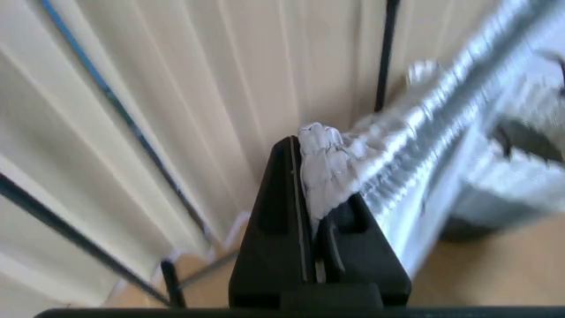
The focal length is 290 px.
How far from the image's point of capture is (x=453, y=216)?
900 millimetres

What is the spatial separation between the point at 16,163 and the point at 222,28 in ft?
1.695

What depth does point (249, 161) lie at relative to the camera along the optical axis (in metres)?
0.908

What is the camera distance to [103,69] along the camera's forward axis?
0.563 m

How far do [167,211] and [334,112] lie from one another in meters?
0.633

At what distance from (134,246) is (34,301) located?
0.342 meters

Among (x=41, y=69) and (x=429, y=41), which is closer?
(x=41, y=69)

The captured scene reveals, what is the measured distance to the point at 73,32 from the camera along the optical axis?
0.510m

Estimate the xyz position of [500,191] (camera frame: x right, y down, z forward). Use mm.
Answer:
(573, 91, 741)

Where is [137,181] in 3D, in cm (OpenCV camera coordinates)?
(-39.0, 6.8, 78.2)

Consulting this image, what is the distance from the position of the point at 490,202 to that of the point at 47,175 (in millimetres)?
1118

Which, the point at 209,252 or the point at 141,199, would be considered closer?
the point at 141,199

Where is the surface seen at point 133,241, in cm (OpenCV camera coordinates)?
(-46.4, 26.9, 90.5)

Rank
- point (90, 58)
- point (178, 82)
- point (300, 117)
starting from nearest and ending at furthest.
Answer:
point (90, 58), point (178, 82), point (300, 117)

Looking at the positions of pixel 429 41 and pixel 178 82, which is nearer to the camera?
pixel 178 82

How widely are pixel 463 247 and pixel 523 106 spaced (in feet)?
1.619

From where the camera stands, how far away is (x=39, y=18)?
18.50 inches

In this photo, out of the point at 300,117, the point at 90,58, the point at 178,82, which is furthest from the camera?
the point at 300,117

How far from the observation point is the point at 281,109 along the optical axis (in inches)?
33.66

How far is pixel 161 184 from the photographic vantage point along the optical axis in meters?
0.794

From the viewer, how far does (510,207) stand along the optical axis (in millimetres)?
774

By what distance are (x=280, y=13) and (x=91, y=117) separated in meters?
0.479

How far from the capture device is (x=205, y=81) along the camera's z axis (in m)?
0.691
